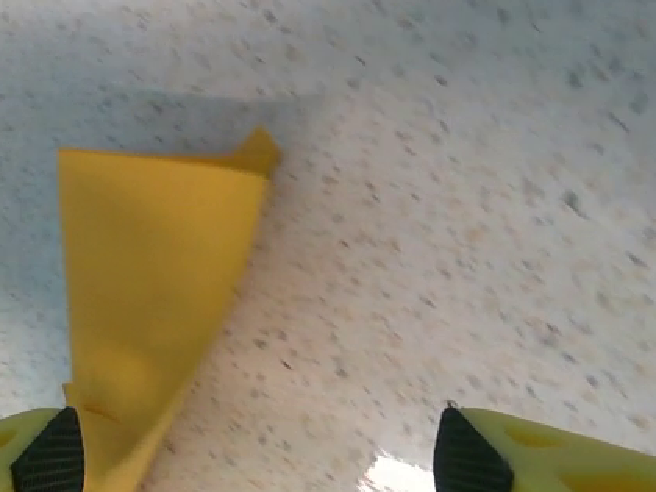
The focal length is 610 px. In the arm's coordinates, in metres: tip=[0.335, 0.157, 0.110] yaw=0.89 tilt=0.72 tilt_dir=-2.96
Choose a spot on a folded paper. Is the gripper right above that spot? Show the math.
Folded paper: pixel (155, 285)
Spot straight below the gripper: (454, 325)
Gap right in the picture ≈ -0.096 m
Gap up in the picture ≈ 0.009 m
Picture right, in the arm's axes = (cos(yaw), sin(yaw)) = (cos(0.89), sin(0.89)) = (0.629, 0.777)
Picture up, in the arm's axes = (-sin(yaw), cos(yaw)) = (-0.777, 0.629)
Move = gap right × picture right + gap up × picture up = -0.096 × (0.629, 0.777) + 0.009 × (-0.777, 0.629) = (-0.067, -0.069) m
Target = tip + move = (0.335, 0.157) + (-0.067, -0.069) = (0.268, 0.088) m
Length of the move = √((-0.067)² + (-0.069)²) = 0.096 m
Lined up (within 0.02 m)? 0.096 ≥ 0.02, so no
